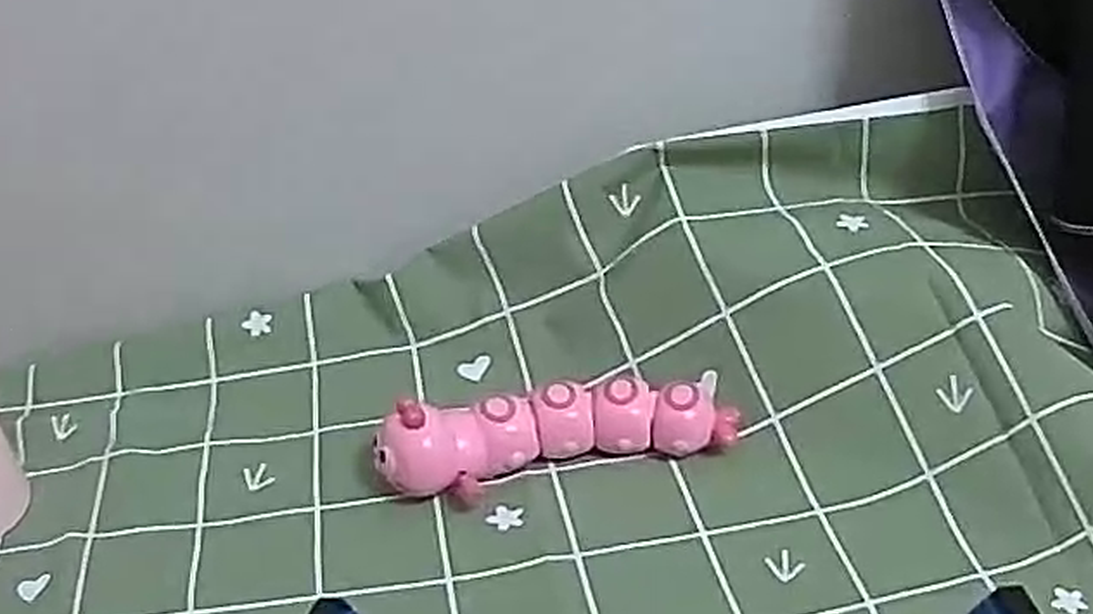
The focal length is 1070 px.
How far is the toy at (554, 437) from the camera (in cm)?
42.1
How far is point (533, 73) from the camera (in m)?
0.465
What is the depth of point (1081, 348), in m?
0.447
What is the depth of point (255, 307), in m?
0.483
